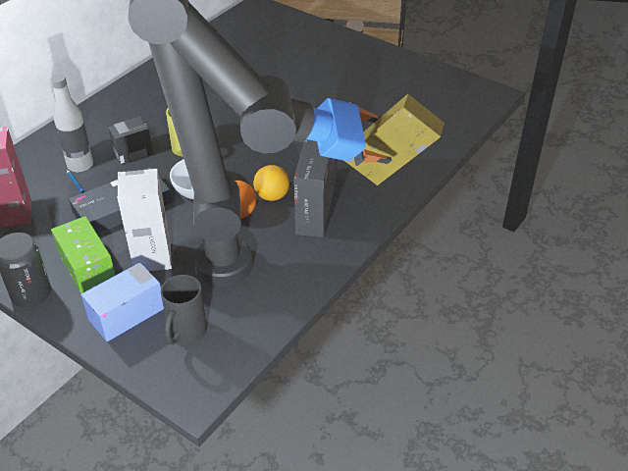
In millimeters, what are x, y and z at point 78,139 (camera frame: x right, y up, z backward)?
(-518, 210, -1826)

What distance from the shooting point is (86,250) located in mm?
1603

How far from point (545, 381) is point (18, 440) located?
157.9cm

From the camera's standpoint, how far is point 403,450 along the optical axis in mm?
2378

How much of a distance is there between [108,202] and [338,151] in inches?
23.32

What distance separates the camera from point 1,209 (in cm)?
172.0

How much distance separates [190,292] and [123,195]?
0.22 meters

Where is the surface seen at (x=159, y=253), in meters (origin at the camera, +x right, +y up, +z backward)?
(-0.303, -0.036, -1.629)

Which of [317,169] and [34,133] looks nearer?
[317,169]

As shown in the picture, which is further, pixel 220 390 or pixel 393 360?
pixel 393 360

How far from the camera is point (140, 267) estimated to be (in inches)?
61.61

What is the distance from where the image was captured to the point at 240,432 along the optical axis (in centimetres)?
242.5

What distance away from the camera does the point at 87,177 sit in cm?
186.9

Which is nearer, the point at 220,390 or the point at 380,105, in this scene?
the point at 220,390

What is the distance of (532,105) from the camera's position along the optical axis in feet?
8.69

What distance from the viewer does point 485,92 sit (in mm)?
2098

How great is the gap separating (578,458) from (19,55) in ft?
5.98
